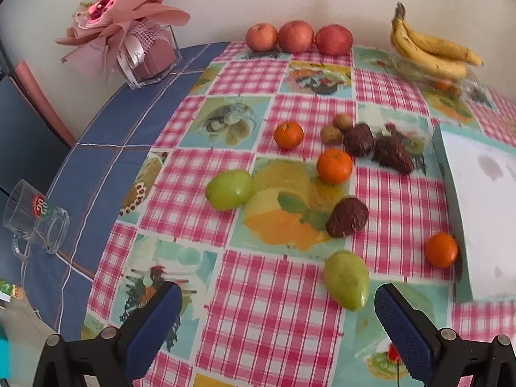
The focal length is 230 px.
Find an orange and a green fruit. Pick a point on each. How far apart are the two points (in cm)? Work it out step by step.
Orange: at (441, 246), depth ≈ 17.8 cm
Green fruit: at (344, 272), depth ≈ 17.2 cm
Difference across the image ≈ 10.4 cm
Depth difference = 17.8 − 17.2 = 0.6 cm
Distance = √(difference across the image² + depth difference²) = √(10.4² + 0.6²) = 10.4 cm
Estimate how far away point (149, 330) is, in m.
0.070
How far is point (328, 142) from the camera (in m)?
0.264
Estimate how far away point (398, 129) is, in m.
0.277
